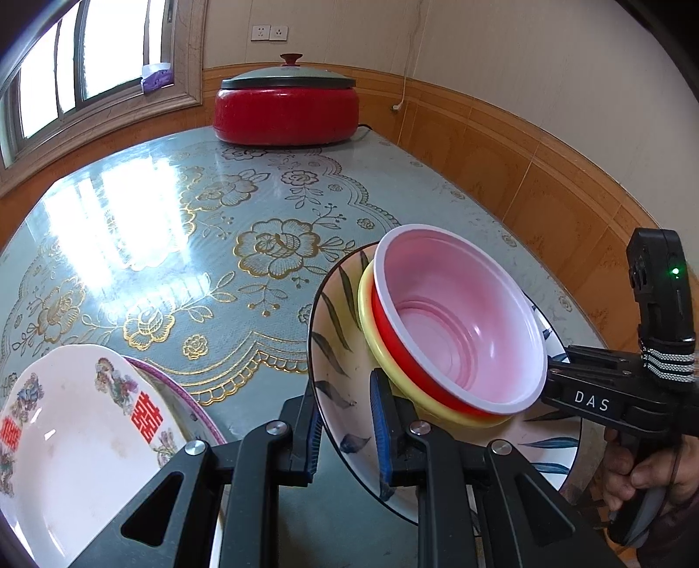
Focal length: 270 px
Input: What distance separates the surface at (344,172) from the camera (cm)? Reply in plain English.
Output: The depth of the surface at (344,172) is 38.8 cm.
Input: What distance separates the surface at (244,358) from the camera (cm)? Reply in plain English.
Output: The depth of the surface at (244,358) is 17.8 cm.
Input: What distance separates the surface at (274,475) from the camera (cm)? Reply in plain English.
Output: The depth of the surface at (274,475) is 6.3 cm.
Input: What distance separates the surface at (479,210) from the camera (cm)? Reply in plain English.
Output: The depth of the surface at (479,210) is 38.5 cm.
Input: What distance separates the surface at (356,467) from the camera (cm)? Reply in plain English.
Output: The depth of the surface at (356,467) is 7.9 cm.
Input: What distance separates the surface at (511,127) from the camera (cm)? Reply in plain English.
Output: The depth of the surface at (511,127) is 77.8 cm.
